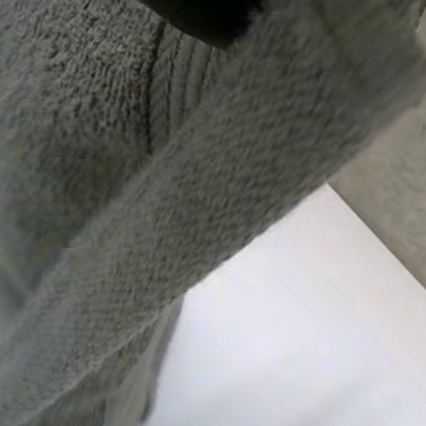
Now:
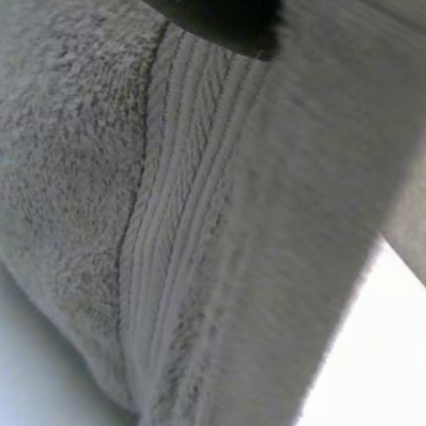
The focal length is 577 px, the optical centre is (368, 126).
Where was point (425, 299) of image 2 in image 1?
[413, 288]
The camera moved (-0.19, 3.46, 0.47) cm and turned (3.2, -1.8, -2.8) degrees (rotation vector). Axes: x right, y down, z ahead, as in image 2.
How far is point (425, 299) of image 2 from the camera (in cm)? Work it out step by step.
In image 1: (413, 288)
Lens distortion: small
Without the rotation = (413, 288) rotated by (-3.2, 1.8, 2.8) degrees = (423, 326)
Shift in y = 326 - 299 = 27 px
Pixels from centre = 326 - 126 = 200 px
Depth = (focal length * move down - pixels from centre * move ahead) / shift = (577 * 3.46 - 200 * 0.47) / 27 = (1996.42 - 94) / 27 = 1902.42 / 27 = 70.5 cm
